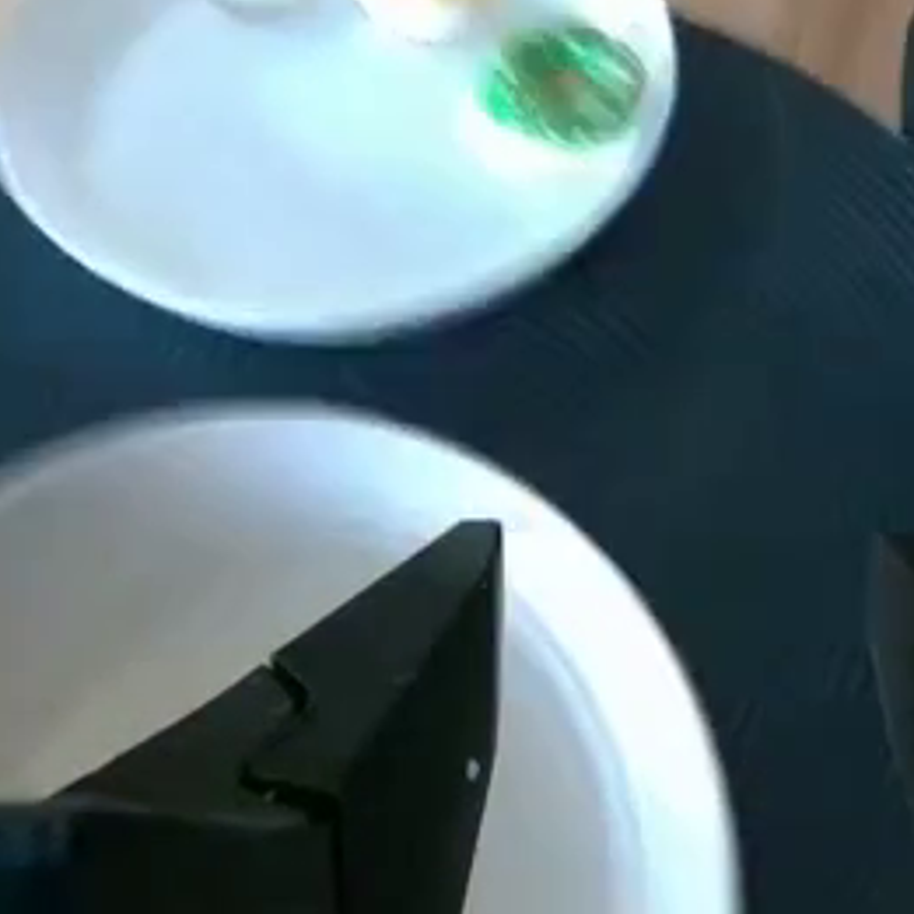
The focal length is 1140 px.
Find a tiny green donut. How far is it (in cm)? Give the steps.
Pixel: (565, 85)
Endpoints: (497, 56), (634, 111)
Span in the image = sqrt((634 - 497)^2 + (111 - 56)^2) = 148 px
Physical span ≈ 4.5 cm
Depth = focal length * physical span / span in the image = 1140 * 4.5 / 148 = 34.7 cm
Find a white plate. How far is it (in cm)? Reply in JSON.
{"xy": [236, 152], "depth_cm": 33.2}
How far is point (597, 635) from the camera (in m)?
0.252
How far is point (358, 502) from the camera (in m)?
0.268
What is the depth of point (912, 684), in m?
0.096
